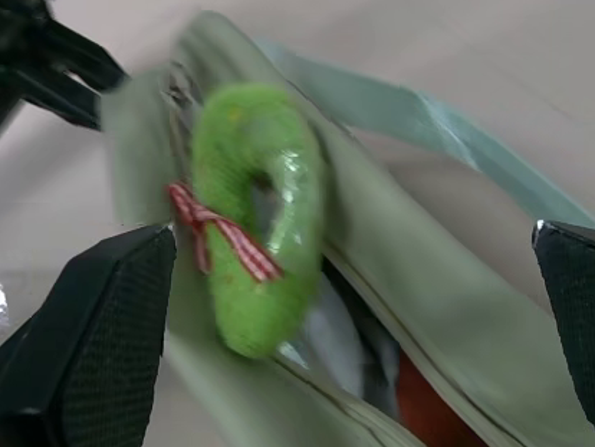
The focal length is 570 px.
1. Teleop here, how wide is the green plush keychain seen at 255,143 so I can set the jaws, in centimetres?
~3.8 centimetres
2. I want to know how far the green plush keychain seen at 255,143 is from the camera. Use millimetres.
~174 millimetres
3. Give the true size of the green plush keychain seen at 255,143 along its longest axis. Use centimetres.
~8.5 centimetres
